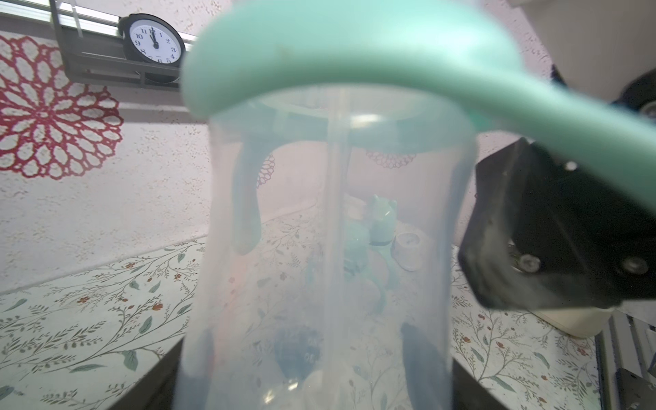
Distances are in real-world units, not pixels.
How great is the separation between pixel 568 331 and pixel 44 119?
0.991 metres

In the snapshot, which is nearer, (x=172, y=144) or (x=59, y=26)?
(x=59, y=26)

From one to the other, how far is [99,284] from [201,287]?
8.95 inches

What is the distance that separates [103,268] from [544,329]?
0.871 metres

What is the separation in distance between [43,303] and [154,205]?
23.0 cm

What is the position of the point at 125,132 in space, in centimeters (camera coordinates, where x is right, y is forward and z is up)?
(-37.1, 45.7, 13.1)

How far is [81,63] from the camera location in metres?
0.329

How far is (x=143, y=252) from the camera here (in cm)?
54.1

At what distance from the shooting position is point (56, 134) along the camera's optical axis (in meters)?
0.397

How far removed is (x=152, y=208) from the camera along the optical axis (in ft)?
1.735

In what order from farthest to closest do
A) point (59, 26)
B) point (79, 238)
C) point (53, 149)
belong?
1. point (79, 238)
2. point (53, 149)
3. point (59, 26)

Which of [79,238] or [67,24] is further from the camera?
[79,238]

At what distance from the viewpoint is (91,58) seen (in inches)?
13.15

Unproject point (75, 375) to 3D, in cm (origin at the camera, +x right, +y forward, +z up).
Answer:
(-30.5, 29.5, -21.0)

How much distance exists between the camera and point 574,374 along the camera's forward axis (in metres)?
0.364

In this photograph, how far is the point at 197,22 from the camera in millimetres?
459

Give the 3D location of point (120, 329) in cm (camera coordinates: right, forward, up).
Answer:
(-29.8, 35.7, -18.5)

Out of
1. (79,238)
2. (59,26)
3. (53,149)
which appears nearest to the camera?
(59,26)

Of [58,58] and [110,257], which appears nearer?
[58,58]

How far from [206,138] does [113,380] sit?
448 mm

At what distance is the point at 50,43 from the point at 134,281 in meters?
0.392

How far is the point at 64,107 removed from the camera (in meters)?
0.392

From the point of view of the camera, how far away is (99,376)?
298mm
